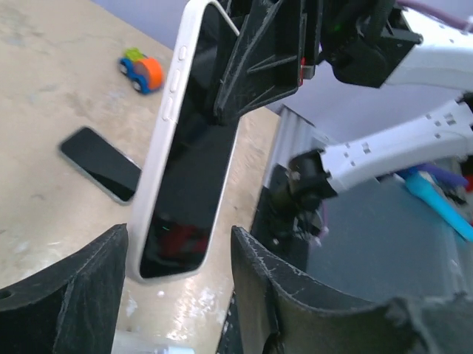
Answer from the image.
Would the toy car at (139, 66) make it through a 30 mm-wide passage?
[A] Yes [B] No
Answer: B
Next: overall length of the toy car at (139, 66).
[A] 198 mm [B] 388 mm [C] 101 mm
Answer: C
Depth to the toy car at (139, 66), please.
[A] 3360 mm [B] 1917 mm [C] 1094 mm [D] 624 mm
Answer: D
